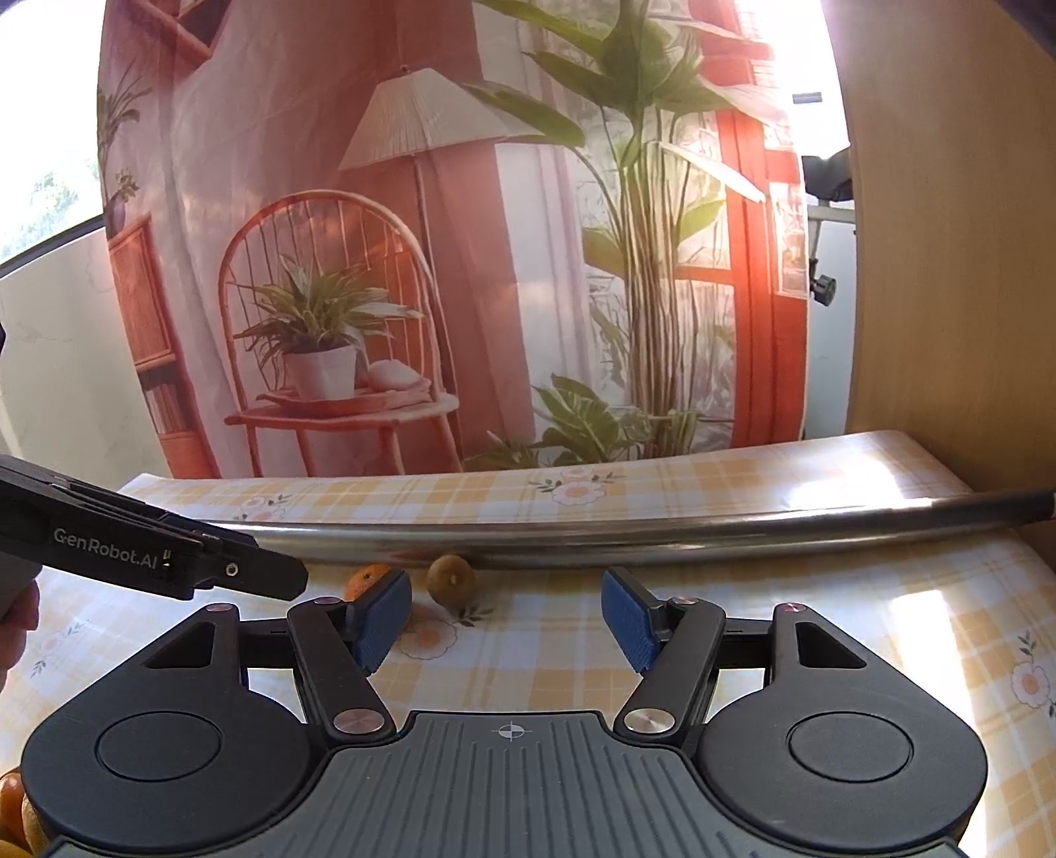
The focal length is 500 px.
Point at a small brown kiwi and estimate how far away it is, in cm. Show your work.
Pixel: (453, 582)
Endpoints: (439, 558), (463, 607)
Span in pixels = √((463 − 439)² + (607 − 558)²) = 55 px
True span ≈ 3.1 cm
Depth = focal length × true span ÷ span in pixels = 500 × 3.1 ÷ 55 = 28.2 cm
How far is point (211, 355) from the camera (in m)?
0.774
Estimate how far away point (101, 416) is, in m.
0.990
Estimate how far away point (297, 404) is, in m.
0.784
